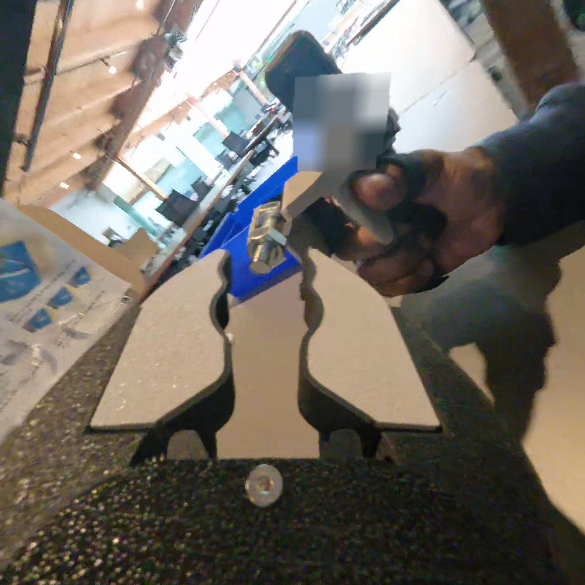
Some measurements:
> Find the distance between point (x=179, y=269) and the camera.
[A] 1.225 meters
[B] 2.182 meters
B
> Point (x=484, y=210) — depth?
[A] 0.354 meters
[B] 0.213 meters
B
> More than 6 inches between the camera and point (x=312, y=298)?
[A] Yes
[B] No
B
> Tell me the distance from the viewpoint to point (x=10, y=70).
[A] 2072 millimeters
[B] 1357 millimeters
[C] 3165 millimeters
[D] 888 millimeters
A
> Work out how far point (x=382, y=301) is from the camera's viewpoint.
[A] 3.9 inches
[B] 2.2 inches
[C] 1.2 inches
A
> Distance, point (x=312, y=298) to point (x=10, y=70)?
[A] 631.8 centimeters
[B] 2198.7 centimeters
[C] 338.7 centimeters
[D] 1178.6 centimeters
C
